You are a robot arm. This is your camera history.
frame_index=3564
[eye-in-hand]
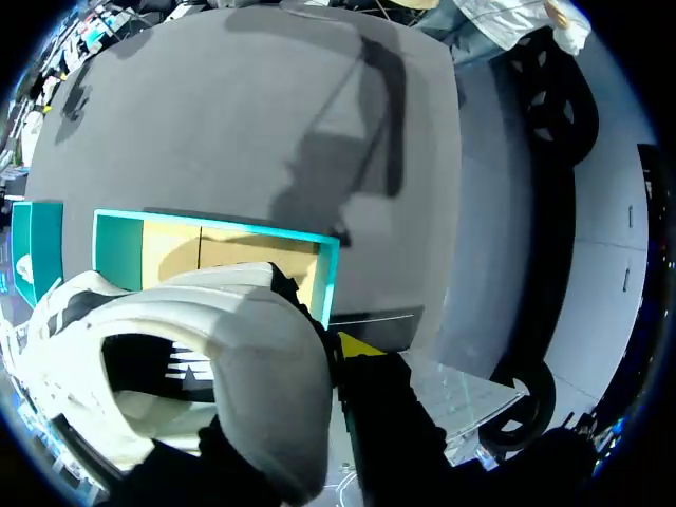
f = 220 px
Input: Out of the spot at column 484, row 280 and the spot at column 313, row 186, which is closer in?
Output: the spot at column 313, row 186
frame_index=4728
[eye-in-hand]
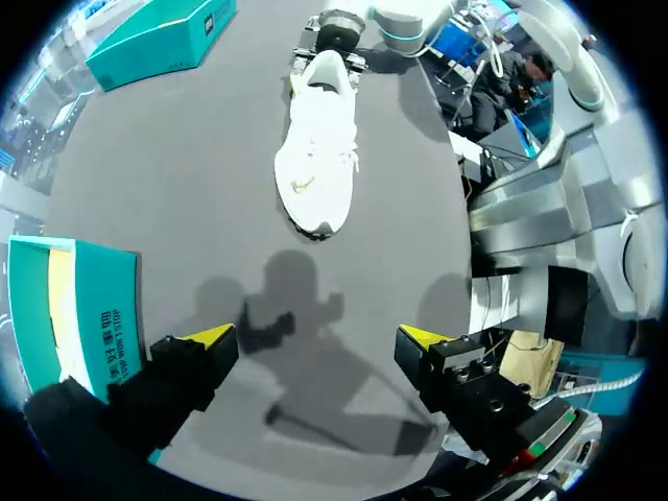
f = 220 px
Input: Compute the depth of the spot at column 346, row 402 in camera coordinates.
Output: roughly 30.1 centimetres
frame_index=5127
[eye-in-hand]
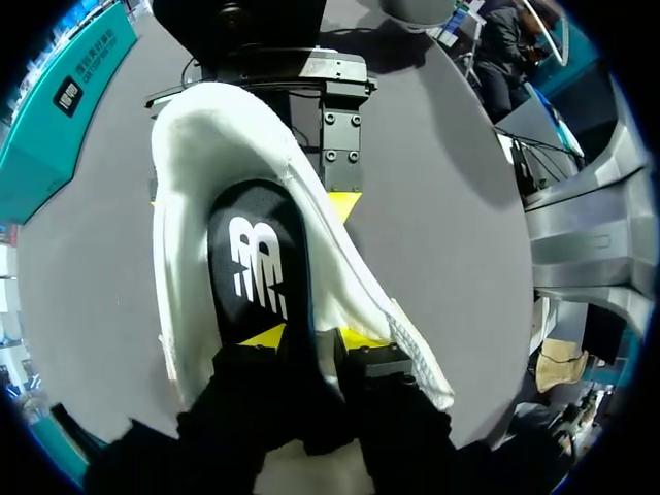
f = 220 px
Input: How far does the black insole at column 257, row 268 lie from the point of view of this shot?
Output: roughly 11.9 centimetres
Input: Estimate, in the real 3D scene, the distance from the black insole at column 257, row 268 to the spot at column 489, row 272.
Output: roughly 22.8 centimetres
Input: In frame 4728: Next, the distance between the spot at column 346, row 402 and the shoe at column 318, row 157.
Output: roughly 37.1 centimetres
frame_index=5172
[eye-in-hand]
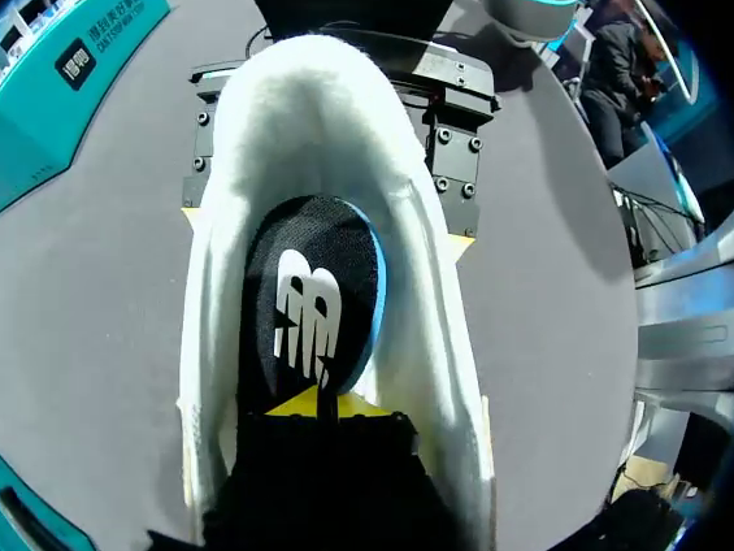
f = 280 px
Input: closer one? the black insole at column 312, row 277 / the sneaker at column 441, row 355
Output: the sneaker
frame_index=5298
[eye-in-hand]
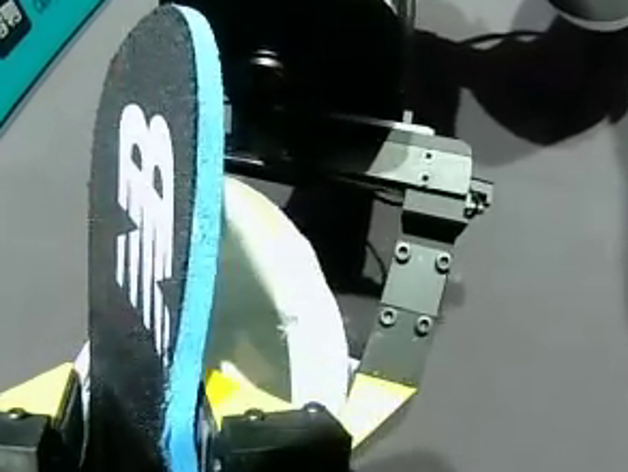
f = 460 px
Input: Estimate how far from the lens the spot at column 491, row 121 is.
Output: roughly 28.1 centimetres
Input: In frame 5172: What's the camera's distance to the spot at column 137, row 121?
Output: roughly 15.5 centimetres
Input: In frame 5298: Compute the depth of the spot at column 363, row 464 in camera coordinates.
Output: roughly 17.5 centimetres
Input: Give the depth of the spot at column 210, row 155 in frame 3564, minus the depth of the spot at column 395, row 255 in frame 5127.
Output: 16.3 centimetres
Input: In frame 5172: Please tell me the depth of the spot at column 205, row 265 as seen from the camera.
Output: roughly 6.4 centimetres
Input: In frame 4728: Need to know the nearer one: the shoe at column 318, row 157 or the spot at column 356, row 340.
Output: the shoe at column 318, row 157
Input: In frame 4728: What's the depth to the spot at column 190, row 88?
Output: roughly 28.7 centimetres
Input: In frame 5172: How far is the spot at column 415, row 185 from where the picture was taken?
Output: roughly 6.6 centimetres
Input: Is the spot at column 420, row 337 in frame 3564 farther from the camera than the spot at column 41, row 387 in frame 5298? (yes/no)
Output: yes
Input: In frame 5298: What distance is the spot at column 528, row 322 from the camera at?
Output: roughly 20.6 centimetres
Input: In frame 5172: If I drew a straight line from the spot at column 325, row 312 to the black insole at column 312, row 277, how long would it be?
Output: roughly 1.4 centimetres
